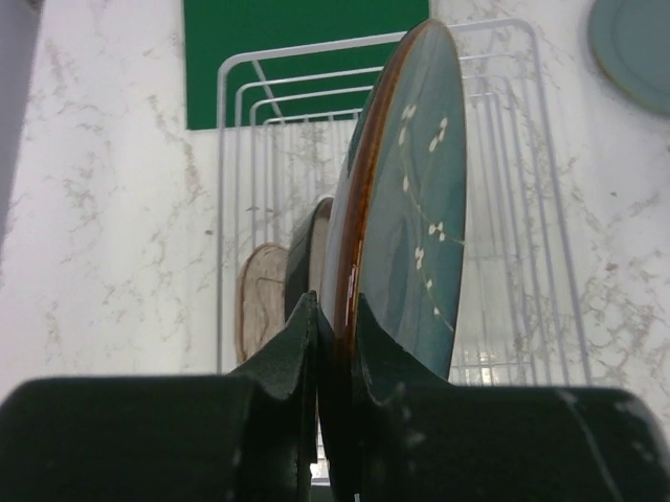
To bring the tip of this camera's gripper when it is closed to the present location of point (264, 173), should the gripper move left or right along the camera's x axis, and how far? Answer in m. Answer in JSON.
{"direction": "left", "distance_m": 0.093}

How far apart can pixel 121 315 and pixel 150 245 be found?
0.09 metres

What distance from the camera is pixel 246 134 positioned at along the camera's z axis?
0.52 m

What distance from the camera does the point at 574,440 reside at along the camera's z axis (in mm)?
31

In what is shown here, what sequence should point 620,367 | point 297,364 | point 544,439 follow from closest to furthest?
point 544,439 < point 297,364 < point 620,367

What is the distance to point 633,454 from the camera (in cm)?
3.0

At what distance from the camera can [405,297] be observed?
21.6 centimetres

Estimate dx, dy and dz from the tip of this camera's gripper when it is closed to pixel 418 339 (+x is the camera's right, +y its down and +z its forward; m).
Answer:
(0.045, 0.030, 0.081)

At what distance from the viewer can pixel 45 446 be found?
1.24 inches

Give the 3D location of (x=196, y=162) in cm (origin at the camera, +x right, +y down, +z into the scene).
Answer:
(-18.5, -11.5, 52.3)

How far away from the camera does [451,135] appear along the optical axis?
0.733 ft

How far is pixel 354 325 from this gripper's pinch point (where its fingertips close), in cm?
4.8

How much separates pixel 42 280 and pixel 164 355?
0.652 ft

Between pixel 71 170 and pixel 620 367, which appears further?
pixel 71 170

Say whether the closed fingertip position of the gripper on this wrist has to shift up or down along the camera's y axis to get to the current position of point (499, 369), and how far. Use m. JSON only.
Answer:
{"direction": "down", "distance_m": 0.105}

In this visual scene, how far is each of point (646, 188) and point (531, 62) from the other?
0.20 meters

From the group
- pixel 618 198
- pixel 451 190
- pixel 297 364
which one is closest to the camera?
pixel 297 364

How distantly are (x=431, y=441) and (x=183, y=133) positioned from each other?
57.2 cm

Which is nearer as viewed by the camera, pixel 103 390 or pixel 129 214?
pixel 103 390

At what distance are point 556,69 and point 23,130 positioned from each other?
0.71 metres

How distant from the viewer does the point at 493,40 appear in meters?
0.50

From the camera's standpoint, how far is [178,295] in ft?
1.61

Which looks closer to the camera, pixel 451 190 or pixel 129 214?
pixel 451 190

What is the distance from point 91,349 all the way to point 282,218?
28.2cm

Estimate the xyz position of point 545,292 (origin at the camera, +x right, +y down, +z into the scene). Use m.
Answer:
(0.220, 0.043, 0.438)

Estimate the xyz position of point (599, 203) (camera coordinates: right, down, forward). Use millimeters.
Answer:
(285, -54, 449)

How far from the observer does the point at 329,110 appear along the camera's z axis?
0.51 m
